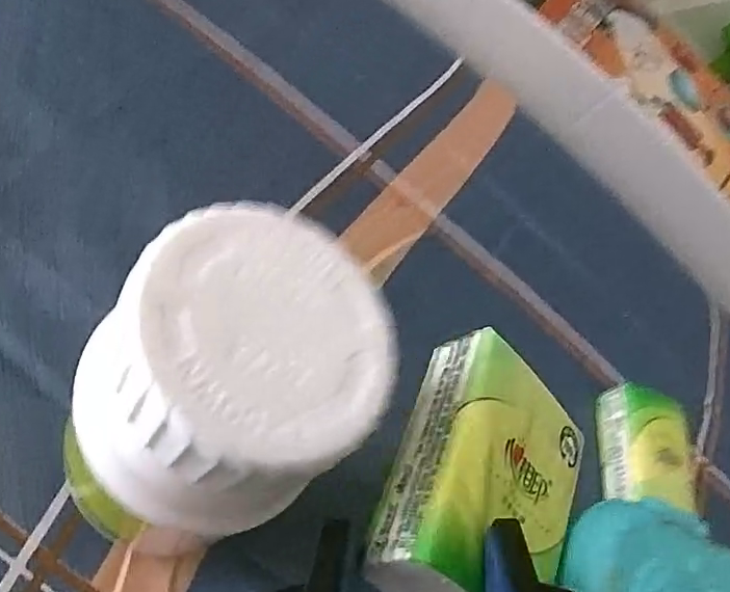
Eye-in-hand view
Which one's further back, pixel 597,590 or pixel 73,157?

pixel 73,157

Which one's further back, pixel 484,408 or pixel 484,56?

pixel 484,56

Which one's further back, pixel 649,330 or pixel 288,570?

pixel 649,330

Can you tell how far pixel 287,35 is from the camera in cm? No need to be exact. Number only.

31

